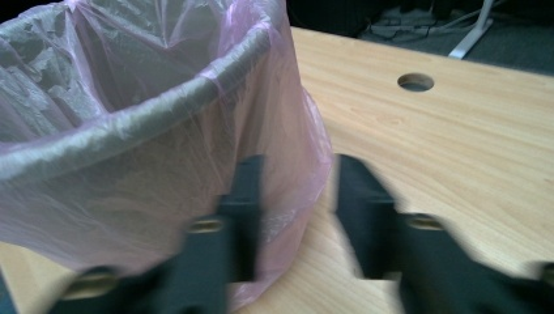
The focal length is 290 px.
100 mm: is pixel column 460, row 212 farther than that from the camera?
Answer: Yes
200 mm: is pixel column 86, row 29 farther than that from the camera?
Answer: Yes
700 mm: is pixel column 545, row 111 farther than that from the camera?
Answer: No
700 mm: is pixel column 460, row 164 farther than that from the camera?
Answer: No
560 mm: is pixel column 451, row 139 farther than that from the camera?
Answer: No
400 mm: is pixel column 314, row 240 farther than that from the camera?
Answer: No
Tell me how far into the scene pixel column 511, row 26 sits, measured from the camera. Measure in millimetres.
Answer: 1664 mm
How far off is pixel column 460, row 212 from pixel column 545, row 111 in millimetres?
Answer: 193 mm
